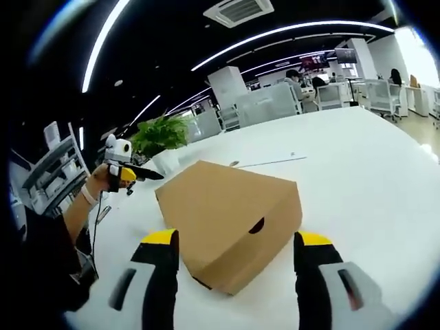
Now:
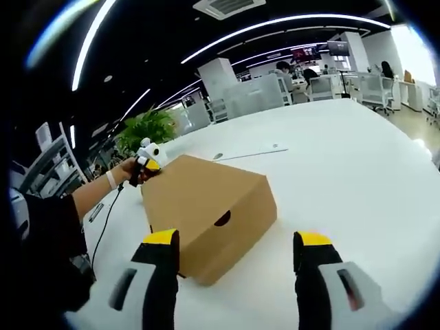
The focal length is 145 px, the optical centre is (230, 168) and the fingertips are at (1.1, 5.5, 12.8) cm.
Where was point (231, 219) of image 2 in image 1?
[264, 226]
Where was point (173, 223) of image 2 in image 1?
[199, 231]
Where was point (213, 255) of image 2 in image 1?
[243, 264]
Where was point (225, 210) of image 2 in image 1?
[258, 217]
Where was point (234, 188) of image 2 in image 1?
[265, 194]
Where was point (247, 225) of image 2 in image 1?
[276, 232]
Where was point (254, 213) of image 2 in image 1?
[284, 220]
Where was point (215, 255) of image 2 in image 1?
[245, 264]
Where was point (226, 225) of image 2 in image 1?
[259, 232]
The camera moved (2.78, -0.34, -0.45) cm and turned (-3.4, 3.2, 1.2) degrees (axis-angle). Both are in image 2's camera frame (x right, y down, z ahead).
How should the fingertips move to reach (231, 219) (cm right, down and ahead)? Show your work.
Same point in image 1: (264, 226)
Lens distortion: too large to triangulate
Depth ≈ 15.0 cm
Right of the camera ≈ 0.1 cm
Down from the camera ≈ 5.5 cm
Offset = (right, down, depth) - fingertips = (0.1, 5.5, 15.0) - (1.1, 5.5, 12.8) = (-1.0, 0.0, 2.2) cm
Between the fingers? no
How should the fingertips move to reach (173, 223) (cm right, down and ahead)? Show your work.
Same point in image 1: (199, 231)
Lens distortion: too large to triangulate
Depth ≈ 16.0 cm
Right of the camera ≈ -7.1 cm
Down from the camera ≈ 6.9 cm
Offset = (right, down, depth) - fingertips = (-7.1, 6.9, 16.0) - (1.1, 5.5, 12.8) = (-8.2, 1.4, 3.2) cm
Between the fingers? no
